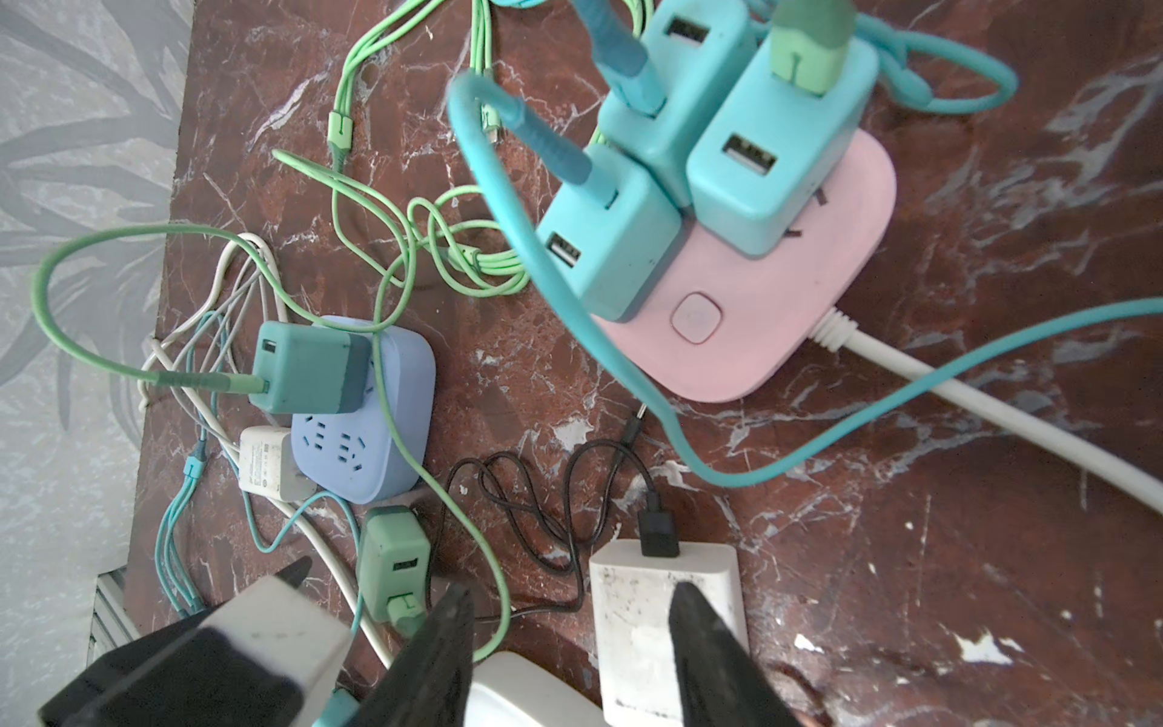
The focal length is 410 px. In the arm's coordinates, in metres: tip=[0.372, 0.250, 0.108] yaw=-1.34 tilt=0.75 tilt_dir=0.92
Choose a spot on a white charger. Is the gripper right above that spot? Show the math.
White charger: at (632, 581)
Where the gripper would land: (664, 517)
Error right in the image ≈ -0.009 m
Error up in the image ≈ -0.021 m
Image right, in the arm's axes = (cos(yaw), sin(yaw)) = (cos(-1.34), sin(-1.34)) = (0.229, -0.973)
Image up, in the arm's axes = (-sin(yaw), cos(yaw)) = (0.973, 0.229)
Move = error right × image right + error up × image up = -0.009 × (0.229, -0.973) + (-0.021) × (0.973, 0.229) = (-0.022, 0.004) m
Goal = tip + move = (0.372, 0.250) + (-0.022, 0.004) = (0.350, 0.254) m
Length of the move = √((-0.022)² + 0.004²) = 0.022 m
Lined up (within 0.02 m)? 0.022 ≥ 0.02, so no
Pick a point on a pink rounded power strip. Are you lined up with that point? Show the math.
Pink rounded power strip: at (728, 311)
Where the gripper would land: (664, 517)
Error right in the image ≈ 0.030 m
Error up in the image ≈ 0.071 m
Image right, in the arm's axes = (cos(yaw), sin(yaw)) = (cos(-1.34), sin(-1.34)) = (0.229, -0.973)
Image up, in the arm's axes = (-sin(yaw), cos(yaw)) = (0.973, 0.229)
Move = error right × image right + error up × image up = 0.030 × (0.229, -0.973) + 0.071 × (0.973, 0.229) = (0.076, -0.013) m
Goal = tip + move = (0.372, 0.250) + (0.076, -0.013) = (0.448, 0.237) m
Length of the move = √(0.076² + (-0.013)²) = 0.077 m
Lined up (within 0.02 m)? 0.077 ≥ 0.02, so no
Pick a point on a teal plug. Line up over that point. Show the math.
Teal plug: at (611, 246)
Where the gripper would land: (664, 517)
Error right in the image ≈ 0.007 m (measured parallel to the ground, though from here the point appears left of the landing spot)
Error up in the image ≈ 0.083 m
Image right, in the arm's axes = (cos(yaw), sin(yaw)) = (cos(-1.34), sin(-1.34)) = (0.229, -0.973)
Image up, in the arm's axes = (-sin(yaw), cos(yaw)) = (0.973, 0.229)
Move = error right × image right + error up × image up = 0.007 × (0.229, -0.973) + 0.083 × (0.973, 0.229) = (0.082, 0.012) m
Goal = tip + move = (0.372, 0.250) + (0.082, 0.012) = (0.454, 0.262) m
Length of the move = √(0.082² + 0.012²) = 0.083 m
Lined up already (within 0.02 m)? 0.083 ≥ 0.02, so no
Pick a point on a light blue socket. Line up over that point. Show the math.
Light blue socket: at (801, 127)
Where the gripper would land: (664, 517)
Error right in the image ≈ 0.053 m
Error up in the image ≈ 0.099 m
Image right, in the arm's axes = (cos(yaw), sin(yaw)) = (cos(-1.34), sin(-1.34)) = (0.229, -0.973)
Image up, in the arm's axes = (-sin(yaw), cos(yaw)) = (0.973, 0.229)
Move = error right × image right + error up × image up = 0.053 × (0.229, -0.973) + 0.099 × (0.973, 0.229) = (0.108, -0.029) m
Goal = tip + move = (0.372, 0.250) + (0.108, -0.029) = (0.480, 0.221) m
Length of the move = √(0.108² + (-0.029)²) = 0.112 m
Lined up already (within 0.02 m)? 0.112 ≥ 0.02, so no
